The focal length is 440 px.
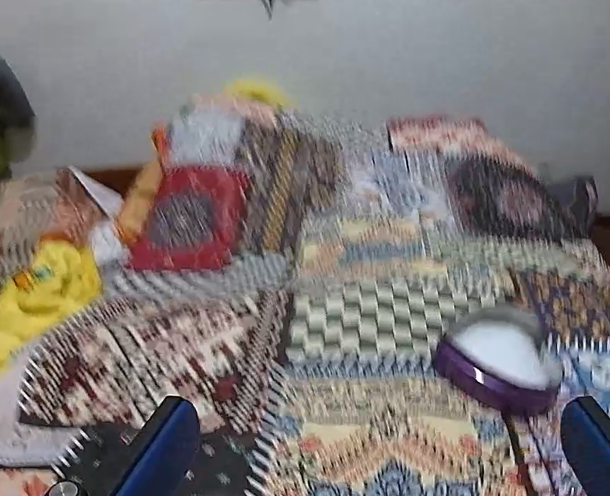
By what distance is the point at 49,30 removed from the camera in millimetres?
1258

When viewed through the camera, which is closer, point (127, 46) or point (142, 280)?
point (142, 280)

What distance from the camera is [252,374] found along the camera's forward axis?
1.032ft

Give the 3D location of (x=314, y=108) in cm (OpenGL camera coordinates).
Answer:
(2.3, 50.4, -152.1)

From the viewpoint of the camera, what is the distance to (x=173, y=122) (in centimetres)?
73.6

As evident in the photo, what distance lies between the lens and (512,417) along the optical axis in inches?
10.76

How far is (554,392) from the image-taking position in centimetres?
26.2

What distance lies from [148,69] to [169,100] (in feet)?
0.470

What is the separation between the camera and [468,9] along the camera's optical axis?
1310 mm

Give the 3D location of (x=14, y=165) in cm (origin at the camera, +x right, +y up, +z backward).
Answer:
(-124.9, 36.3, -152.1)

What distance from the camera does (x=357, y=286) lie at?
1.290 ft

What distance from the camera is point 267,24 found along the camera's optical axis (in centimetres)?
134.7

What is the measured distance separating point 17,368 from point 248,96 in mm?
1328

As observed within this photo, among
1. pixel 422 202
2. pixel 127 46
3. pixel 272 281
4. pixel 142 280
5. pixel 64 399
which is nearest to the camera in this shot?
pixel 64 399

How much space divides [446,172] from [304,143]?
27.9 cm

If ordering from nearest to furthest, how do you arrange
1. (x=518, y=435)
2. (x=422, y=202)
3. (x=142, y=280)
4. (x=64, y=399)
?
(x=518, y=435), (x=64, y=399), (x=142, y=280), (x=422, y=202)

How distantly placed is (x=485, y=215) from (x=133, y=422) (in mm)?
646

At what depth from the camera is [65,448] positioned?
0.259 m

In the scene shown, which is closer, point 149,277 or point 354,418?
point 354,418

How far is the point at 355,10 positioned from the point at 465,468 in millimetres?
1451

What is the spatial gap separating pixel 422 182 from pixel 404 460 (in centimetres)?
62.3

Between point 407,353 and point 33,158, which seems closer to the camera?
point 407,353

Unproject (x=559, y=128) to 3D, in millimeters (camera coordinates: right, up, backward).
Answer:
(1049, 530, -1560)
